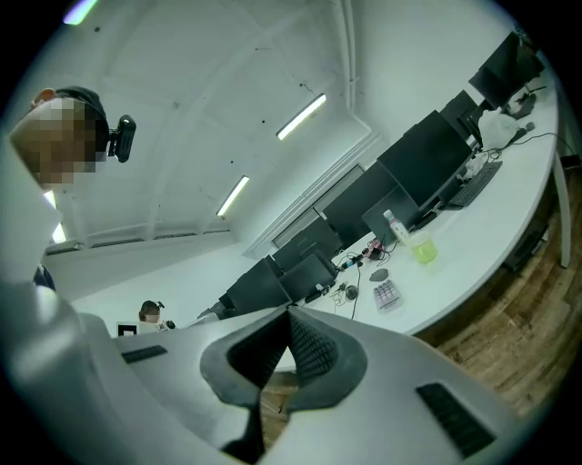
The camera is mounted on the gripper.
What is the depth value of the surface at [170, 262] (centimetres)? About 247.5 centimetres.
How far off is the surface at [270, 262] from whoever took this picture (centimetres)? About 113.2 centimetres.
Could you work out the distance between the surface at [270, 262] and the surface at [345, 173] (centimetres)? About 336.7 centimetres.
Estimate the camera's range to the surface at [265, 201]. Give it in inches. About 153.6 inches.
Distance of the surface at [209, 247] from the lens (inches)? About 141.2 inches.
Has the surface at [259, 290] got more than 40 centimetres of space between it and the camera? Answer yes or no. Yes.
